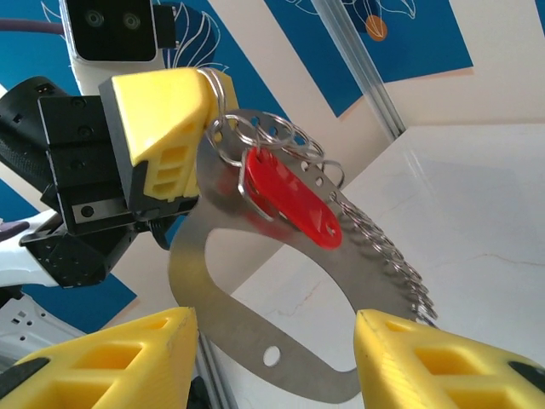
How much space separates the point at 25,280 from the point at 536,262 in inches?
22.16

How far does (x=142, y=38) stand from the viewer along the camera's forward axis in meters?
0.181

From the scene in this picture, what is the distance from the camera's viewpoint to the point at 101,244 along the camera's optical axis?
0.869ft

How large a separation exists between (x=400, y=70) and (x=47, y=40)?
727mm

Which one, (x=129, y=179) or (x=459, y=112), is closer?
(x=129, y=179)

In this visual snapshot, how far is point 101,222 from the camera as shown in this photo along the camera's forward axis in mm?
171

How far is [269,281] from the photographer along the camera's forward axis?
2.367 ft

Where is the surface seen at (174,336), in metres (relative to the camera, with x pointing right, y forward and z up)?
(-0.022, 0.076, -0.030)

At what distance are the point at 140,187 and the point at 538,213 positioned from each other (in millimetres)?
528

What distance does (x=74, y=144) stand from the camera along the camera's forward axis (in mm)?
162

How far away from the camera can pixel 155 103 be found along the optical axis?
0.390ft

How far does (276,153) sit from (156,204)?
64mm

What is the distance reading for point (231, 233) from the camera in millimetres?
804

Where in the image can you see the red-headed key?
[294, 204]

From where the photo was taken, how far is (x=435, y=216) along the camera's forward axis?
569 millimetres

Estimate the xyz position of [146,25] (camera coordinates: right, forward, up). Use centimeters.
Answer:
(-6.8, 18.1, 9.8)

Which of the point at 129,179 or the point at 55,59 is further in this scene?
the point at 55,59

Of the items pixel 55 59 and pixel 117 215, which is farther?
pixel 55 59
